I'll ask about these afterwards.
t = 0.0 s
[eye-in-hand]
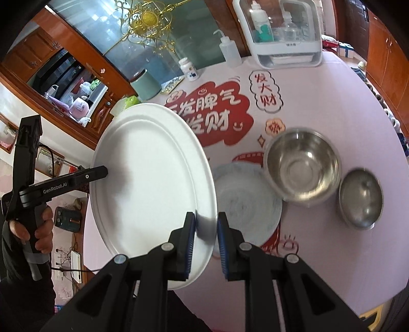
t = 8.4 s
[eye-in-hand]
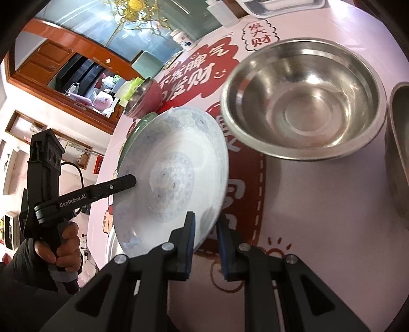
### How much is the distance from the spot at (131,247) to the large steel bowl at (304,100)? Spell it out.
Twenty-six centimetres

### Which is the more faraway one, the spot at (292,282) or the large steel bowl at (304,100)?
The large steel bowl at (304,100)

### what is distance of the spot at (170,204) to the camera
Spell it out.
Sixteen centimetres

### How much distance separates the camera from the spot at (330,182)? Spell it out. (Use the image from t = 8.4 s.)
Ten centimetres

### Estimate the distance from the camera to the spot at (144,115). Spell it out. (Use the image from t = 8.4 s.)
Thirty-four centimetres

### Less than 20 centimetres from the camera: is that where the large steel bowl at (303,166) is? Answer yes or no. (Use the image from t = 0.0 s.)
No

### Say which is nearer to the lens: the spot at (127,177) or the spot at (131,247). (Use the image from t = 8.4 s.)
The spot at (131,247)

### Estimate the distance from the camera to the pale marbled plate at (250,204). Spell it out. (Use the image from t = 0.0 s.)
Twenty-eight centimetres

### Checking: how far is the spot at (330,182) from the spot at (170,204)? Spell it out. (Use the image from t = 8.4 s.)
Fifteen centimetres

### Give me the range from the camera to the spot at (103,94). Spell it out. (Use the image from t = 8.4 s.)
One hundred twenty-two centimetres

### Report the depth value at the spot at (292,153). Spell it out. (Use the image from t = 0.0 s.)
Twenty-eight centimetres

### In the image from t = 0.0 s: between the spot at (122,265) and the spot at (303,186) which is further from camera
The spot at (303,186)

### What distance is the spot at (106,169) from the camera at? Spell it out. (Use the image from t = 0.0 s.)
Twenty centimetres

